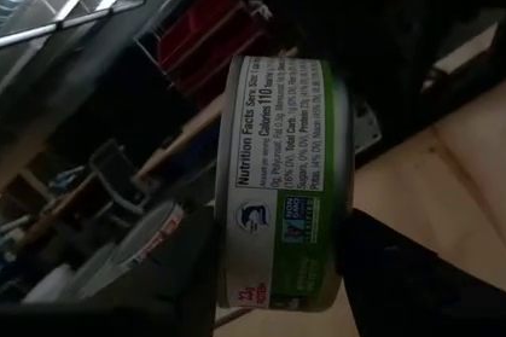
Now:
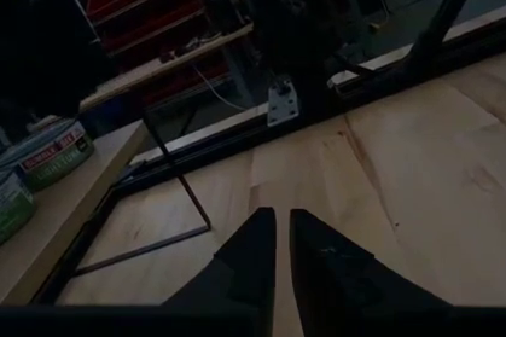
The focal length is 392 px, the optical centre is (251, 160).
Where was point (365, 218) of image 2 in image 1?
[481, 251]
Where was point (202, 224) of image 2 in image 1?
hidden
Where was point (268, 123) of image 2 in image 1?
[354, 152]
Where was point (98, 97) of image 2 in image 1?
[186, 136]
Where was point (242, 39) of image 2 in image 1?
[305, 49]
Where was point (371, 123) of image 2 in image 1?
[464, 133]
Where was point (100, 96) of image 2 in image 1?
[188, 135]
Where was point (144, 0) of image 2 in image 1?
[206, 37]
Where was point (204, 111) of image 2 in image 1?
hidden
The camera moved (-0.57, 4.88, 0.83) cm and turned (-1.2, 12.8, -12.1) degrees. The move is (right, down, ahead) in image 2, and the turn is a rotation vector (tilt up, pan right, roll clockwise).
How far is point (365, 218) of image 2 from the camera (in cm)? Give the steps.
In image 1: (481, 251)
Lens distortion: small
Corrected for the turn = (481, 251) rotated by (1.2, -12.8, 12.1) degrees = (355, 268)
Shift in y = 268 − 218 = 50 px
Pixels from centre = 268 − 160 = 108 px
Depth = (focal length × move down − pixels from centre × move ahead) ÷ shift = (392 × 4.88 − 108 × 0.83) ÷ 50 = (1912.96 − 89.64) ÷ 50 = 1823.32 ÷ 50 = 36.5 cm
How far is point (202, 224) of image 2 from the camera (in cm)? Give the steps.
In image 1: hidden, so can't triangulate
Estimated depth ≈ 47.4 cm
